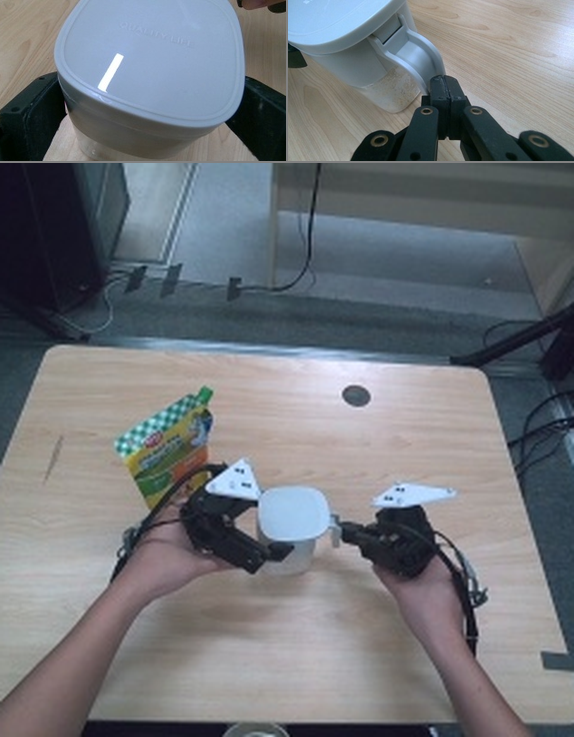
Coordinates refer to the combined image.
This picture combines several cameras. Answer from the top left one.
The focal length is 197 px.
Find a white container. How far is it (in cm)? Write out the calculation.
Location: (152, 61)
Endpoints: (62, 89), (241, 40)
Apparent size = sqrt((241 - 62)**2 + (89 - 40)**2) = 186 px
Actual size ~ 7.4 cm
Depth = focal length * actual size / apparent size = 197 * 7.4 / 186 = 7.8 cm
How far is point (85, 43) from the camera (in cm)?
7.4
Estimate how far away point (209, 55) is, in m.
0.075
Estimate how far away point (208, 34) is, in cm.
8.0
